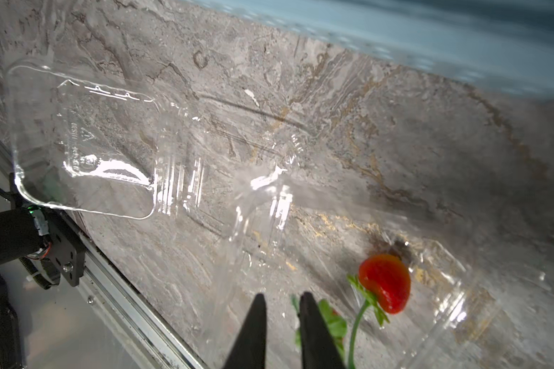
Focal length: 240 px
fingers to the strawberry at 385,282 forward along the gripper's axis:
21 millimeters
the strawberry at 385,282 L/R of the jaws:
right
